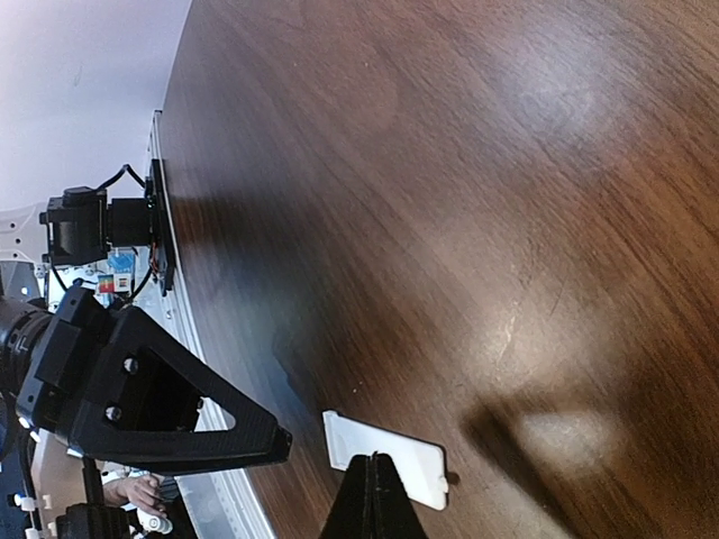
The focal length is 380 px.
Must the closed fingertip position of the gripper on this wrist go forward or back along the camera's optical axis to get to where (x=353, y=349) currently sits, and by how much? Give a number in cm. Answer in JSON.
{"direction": "forward", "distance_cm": 4.6}

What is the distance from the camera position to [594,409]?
70 mm

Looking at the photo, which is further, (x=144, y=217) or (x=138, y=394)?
(x=144, y=217)

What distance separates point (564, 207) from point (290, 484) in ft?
0.669

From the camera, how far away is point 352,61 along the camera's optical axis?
12.9cm

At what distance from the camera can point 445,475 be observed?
10.5cm

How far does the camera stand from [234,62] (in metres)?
0.228

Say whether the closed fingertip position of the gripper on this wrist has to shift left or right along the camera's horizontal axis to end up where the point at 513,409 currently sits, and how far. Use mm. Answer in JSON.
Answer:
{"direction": "right", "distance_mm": 36}

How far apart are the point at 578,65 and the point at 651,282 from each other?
49mm

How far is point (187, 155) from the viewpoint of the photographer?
333 mm

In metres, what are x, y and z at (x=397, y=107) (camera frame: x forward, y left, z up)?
(0.113, -0.010, 0.050)

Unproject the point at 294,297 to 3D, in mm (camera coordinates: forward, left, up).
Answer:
(170, 32, -13)

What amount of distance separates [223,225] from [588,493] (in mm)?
244

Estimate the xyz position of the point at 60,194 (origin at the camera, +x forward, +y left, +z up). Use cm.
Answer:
(53.6, 56.0, 13.3)

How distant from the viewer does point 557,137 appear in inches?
2.94

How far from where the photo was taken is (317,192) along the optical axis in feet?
0.494

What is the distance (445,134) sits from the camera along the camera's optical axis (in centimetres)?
9.9

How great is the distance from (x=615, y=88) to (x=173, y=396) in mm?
191

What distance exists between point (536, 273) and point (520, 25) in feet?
0.204

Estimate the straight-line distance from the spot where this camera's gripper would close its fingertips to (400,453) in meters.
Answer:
0.032

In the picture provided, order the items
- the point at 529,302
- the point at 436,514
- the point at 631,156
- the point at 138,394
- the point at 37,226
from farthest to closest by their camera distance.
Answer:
1. the point at 37,226
2. the point at 138,394
3. the point at 436,514
4. the point at 529,302
5. the point at 631,156

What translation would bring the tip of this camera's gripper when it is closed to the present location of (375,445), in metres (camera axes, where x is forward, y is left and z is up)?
(0.038, -0.002, -0.011)

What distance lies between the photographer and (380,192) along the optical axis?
4.80 inches

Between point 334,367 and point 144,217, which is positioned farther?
point 144,217

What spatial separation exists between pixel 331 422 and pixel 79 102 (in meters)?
0.600

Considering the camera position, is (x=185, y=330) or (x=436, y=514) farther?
(x=185, y=330)

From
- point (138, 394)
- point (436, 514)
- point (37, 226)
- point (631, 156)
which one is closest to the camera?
point (631, 156)
